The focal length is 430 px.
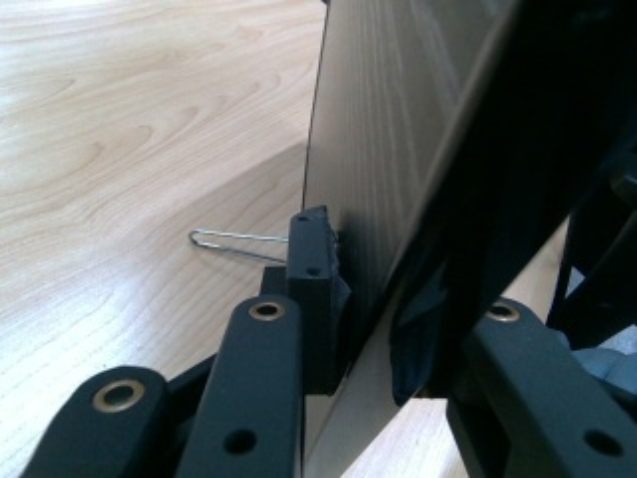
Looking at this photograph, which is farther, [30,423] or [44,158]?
[44,158]

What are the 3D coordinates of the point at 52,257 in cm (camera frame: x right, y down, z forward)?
(-14.8, 1.0, 23.7)

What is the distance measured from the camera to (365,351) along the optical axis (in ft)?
0.254

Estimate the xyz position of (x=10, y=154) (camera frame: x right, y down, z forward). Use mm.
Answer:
(-189, -52, 262)

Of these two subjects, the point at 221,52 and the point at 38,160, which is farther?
the point at 221,52

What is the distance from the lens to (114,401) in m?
0.060

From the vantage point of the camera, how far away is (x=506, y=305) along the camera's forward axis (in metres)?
0.081

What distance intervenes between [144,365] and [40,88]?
0.215 meters

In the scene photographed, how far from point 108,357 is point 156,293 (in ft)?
0.145

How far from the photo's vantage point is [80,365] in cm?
21.3

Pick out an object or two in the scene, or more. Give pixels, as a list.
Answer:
- board [389,150]

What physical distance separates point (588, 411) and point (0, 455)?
0.223 metres

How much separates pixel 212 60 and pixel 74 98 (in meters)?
0.140

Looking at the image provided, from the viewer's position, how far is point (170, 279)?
261 millimetres

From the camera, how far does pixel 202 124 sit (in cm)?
34.9

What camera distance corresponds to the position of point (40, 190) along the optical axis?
0.257 meters

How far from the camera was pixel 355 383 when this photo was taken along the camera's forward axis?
0.085 m

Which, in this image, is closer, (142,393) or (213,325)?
(142,393)
